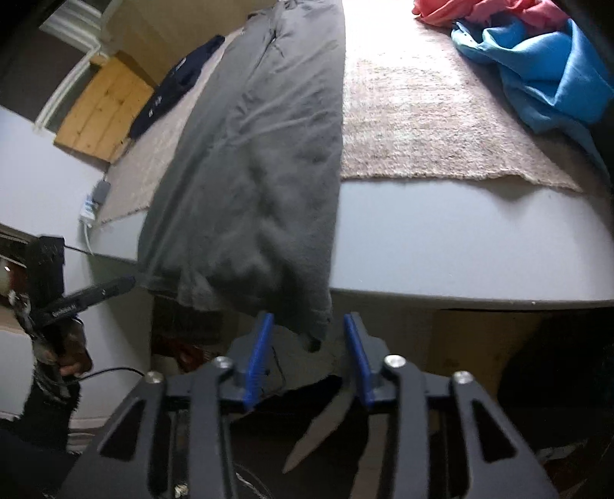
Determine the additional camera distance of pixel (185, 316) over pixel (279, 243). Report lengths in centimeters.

Approx. 75.8 cm.

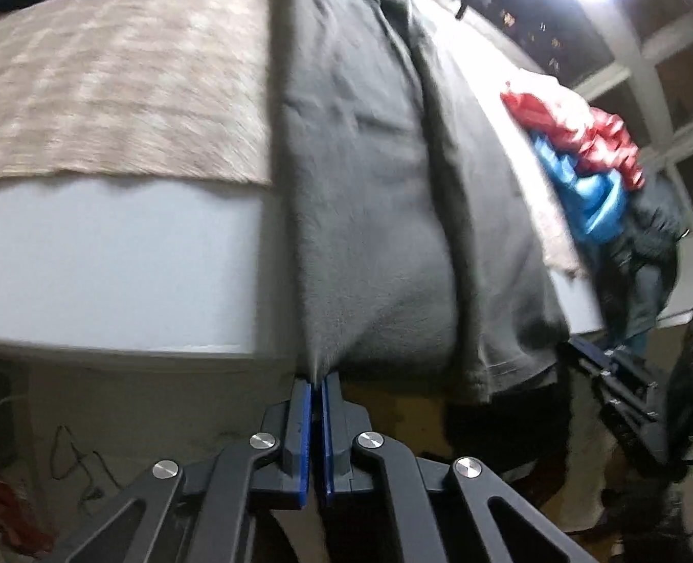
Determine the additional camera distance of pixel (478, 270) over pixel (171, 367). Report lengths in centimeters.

Approx. 5.6 cm.

